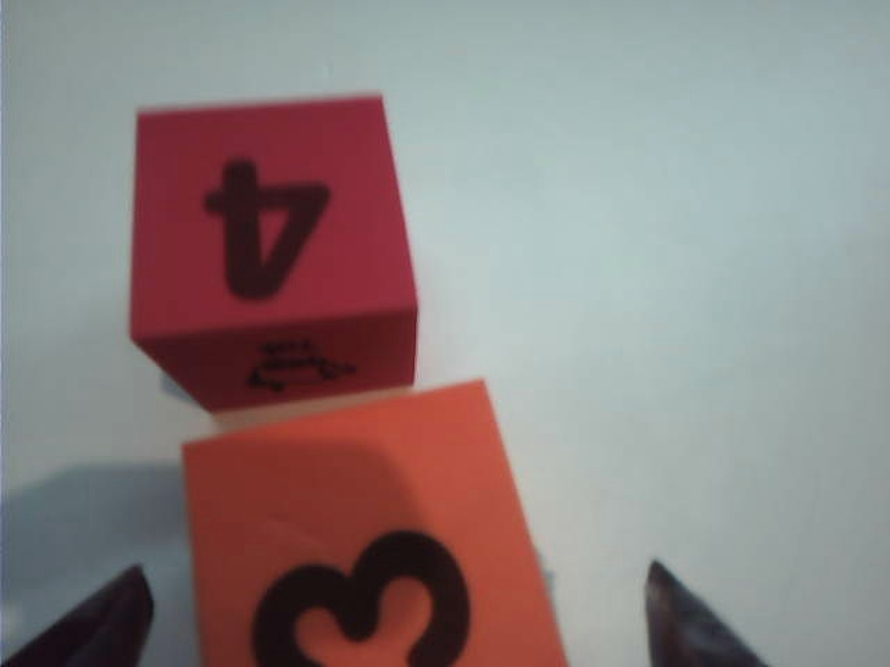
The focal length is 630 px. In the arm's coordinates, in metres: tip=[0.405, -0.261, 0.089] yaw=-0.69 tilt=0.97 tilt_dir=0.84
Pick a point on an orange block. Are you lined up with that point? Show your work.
Orange block: at (359, 534)
Where the gripper would land if lowered straight down: (395, 587)
Gap right in the image ≈ -0.006 m
Gap up in the image ≈ 0.008 m
Image right, in the arm's axes = (cos(yaw), sin(yaw)) = (cos(-0.69), sin(-0.69)) = (0.771, -0.637)
Image up, in the arm's axes = (-sin(yaw), cos(yaw)) = (0.637, 0.771)
Move = gap right × image right + gap up × image up = -0.006 × (0.771, -0.637) + 0.008 × (0.637, 0.771) = (0.000, 0.010) m
New position = tip + move = (0.405, -0.261) + (0.000, 0.010) = (0.405, -0.251) m
Distance to move = √(0.000² + 0.010²) = 0.010 m
Lined up (within 0.02 m)? 0.010 < 0.02, so yes
